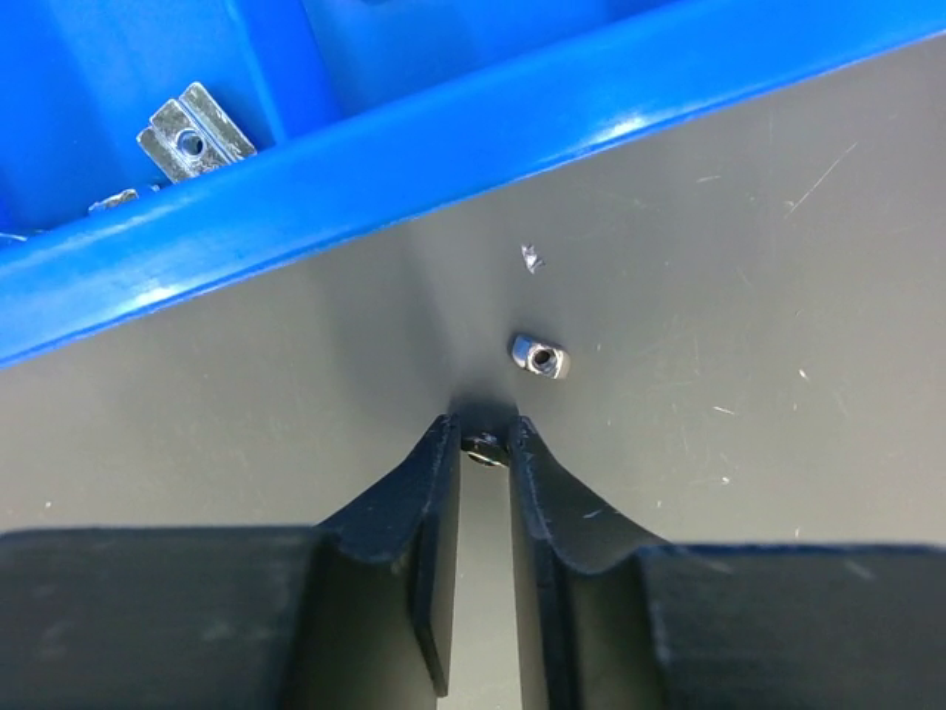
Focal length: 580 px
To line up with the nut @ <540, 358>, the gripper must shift right.
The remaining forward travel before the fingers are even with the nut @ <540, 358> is 1.3cm.
